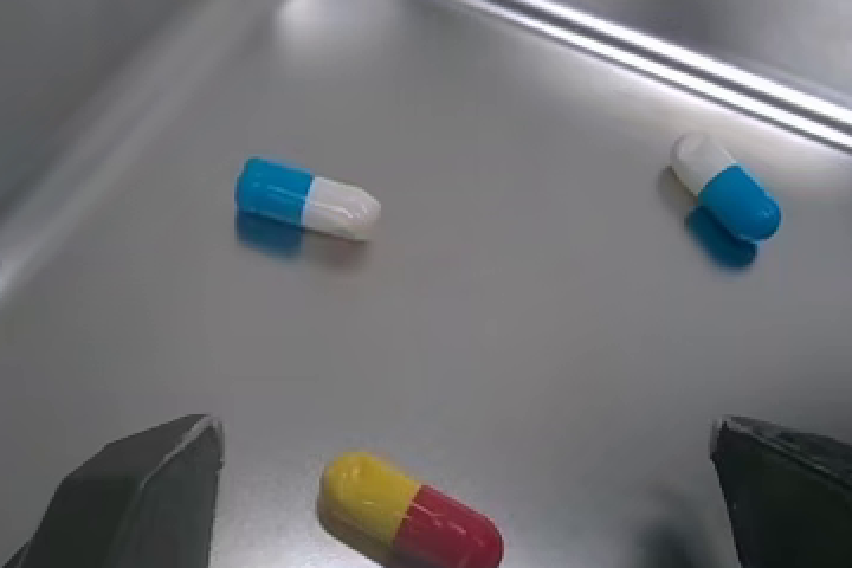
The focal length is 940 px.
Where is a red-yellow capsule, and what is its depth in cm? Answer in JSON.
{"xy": [372, 498], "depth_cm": 9.9}
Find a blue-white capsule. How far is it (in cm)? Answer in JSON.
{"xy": [725, 190], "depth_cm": 13.3}
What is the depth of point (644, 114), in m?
0.150
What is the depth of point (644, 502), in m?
0.109
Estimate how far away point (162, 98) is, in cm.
13.4
